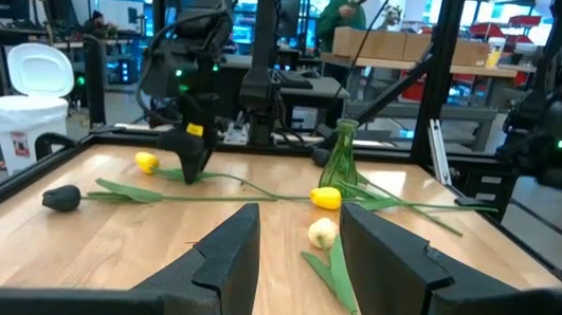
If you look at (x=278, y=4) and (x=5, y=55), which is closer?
(x=278, y=4)

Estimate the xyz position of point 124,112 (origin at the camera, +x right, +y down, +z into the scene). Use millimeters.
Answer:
(-1968, -564, 4242)

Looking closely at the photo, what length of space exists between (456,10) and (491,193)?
0.419m

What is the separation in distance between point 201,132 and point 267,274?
25.6 cm

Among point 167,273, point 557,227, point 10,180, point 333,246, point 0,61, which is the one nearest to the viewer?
point 167,273

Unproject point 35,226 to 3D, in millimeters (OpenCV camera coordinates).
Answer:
(-308, 87, 413)

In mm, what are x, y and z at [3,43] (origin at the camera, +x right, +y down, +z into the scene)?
(-2894, -1188, 3472)

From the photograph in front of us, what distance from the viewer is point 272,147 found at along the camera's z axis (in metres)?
0.766

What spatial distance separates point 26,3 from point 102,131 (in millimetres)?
3941

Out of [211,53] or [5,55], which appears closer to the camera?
[211,53]

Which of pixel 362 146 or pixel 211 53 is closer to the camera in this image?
pixel 211 53

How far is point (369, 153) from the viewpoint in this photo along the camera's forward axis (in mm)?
789

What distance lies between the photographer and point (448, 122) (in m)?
2.824

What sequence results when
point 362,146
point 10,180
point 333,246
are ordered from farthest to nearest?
point 362,146
point 10,180
point 333,246

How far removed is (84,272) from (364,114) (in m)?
0.600

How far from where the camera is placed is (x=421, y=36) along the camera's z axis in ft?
7.836

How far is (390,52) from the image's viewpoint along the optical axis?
2.385 m

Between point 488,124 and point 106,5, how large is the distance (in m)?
5.494

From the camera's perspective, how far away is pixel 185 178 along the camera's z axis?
0.569 meters

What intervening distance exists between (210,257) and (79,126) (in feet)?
13.173

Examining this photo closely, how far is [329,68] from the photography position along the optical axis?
2786 mm

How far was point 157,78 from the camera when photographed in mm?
469

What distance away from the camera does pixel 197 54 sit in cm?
50.1
